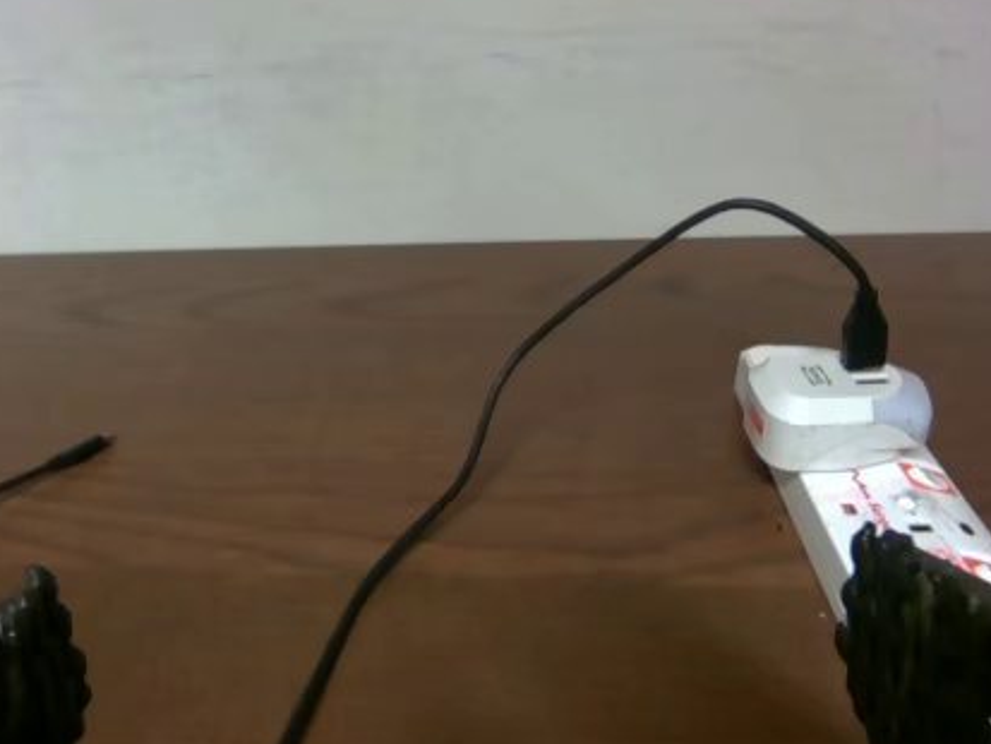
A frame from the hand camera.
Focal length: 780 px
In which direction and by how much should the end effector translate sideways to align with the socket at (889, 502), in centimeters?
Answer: It's 18 cm to the right.
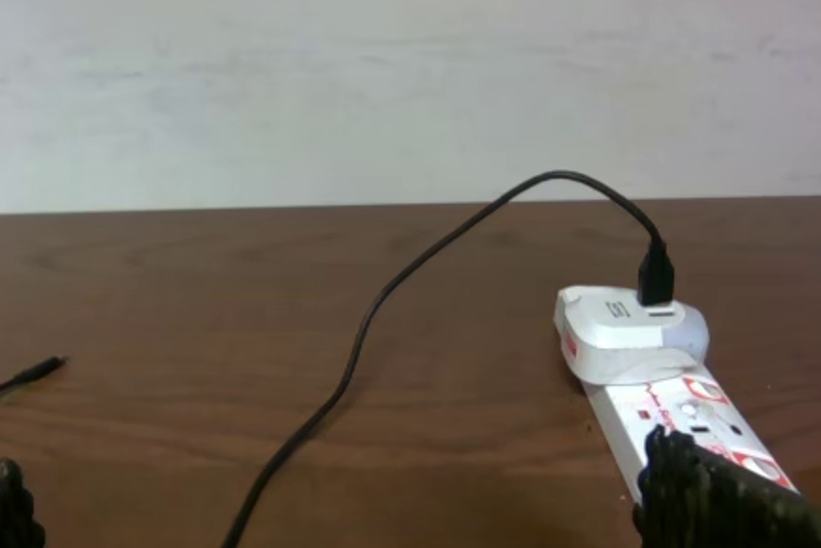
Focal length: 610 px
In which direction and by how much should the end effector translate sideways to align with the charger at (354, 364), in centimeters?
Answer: It's 2 cm to the right.
